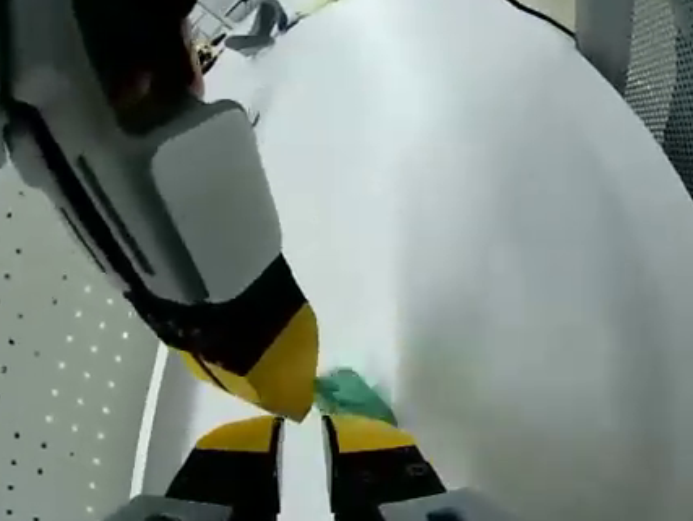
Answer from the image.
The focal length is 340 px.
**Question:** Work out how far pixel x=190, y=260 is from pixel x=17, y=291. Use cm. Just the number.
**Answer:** 28.6

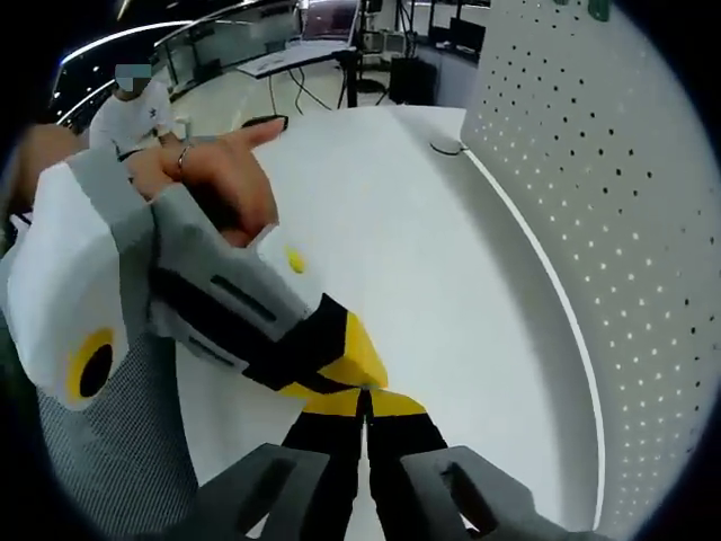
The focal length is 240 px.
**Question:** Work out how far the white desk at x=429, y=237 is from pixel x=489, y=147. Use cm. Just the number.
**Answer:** 18.2

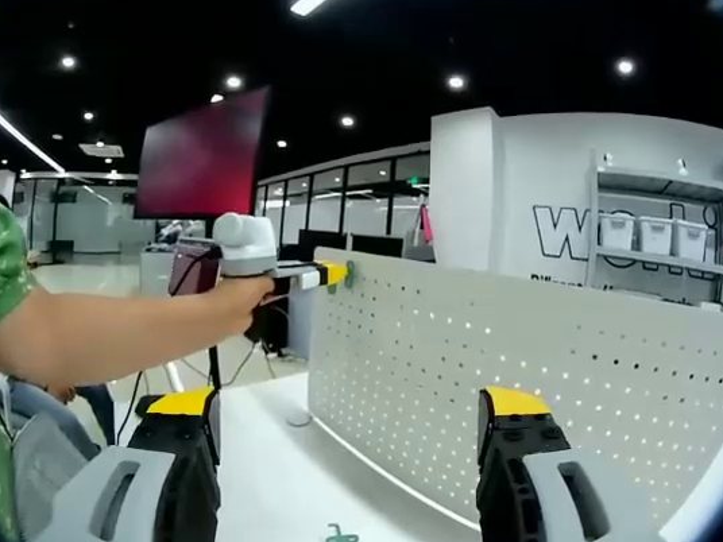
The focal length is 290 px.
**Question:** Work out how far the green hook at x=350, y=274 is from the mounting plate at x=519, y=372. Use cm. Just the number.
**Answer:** 29.5

